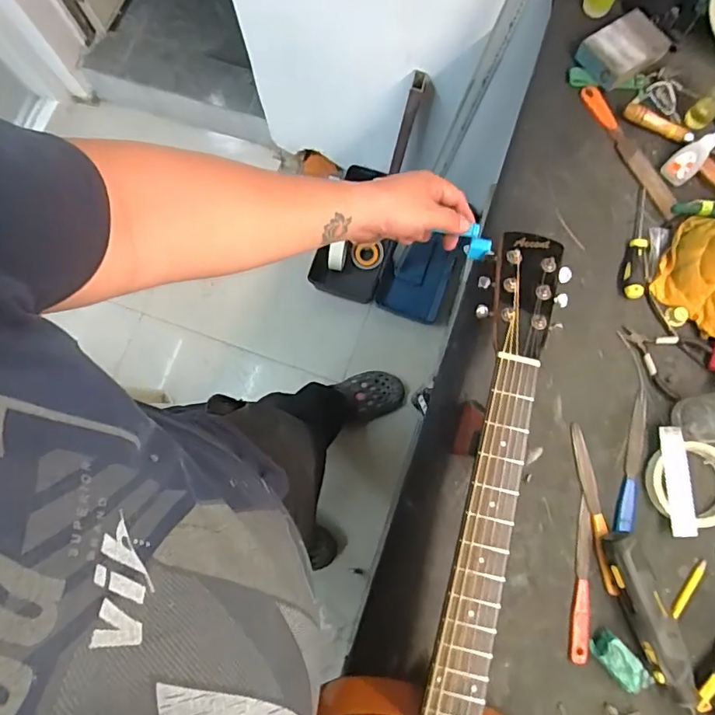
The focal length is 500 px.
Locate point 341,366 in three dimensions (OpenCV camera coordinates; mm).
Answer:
(-46, 26, 1447)

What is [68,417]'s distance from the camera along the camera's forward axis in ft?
0.649

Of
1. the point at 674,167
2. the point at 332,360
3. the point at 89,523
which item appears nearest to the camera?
the point at 89,523

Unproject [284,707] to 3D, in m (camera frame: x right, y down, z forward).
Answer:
(-0.041, 0.200, 0.287)

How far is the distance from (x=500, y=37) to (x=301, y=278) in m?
0.767

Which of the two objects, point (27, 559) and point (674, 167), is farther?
point (674, 167)

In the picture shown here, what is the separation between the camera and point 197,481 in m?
0.281

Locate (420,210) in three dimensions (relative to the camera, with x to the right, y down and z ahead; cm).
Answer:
(6.6, -15.3, 52.1)

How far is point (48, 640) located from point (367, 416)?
116.1 centimetres

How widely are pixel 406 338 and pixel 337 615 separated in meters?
0.744

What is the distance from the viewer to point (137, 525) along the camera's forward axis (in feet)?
0.739

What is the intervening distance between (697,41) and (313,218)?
24.15 inches

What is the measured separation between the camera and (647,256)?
63.1 centimetres

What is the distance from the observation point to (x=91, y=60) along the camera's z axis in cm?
145.5

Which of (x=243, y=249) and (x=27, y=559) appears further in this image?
(x=243, y=249)

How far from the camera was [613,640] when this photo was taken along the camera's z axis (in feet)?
1.764

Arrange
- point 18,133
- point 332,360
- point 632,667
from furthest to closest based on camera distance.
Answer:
point 332,360 → point 632,667 → point 18,133

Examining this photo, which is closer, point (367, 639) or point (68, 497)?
point (68, 497)

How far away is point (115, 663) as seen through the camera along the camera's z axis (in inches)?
7.99

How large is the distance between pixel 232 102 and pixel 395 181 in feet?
3.587

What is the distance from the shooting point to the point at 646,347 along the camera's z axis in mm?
616

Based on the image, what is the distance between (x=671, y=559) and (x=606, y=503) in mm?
89

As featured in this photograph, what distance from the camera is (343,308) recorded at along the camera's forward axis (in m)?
1.424
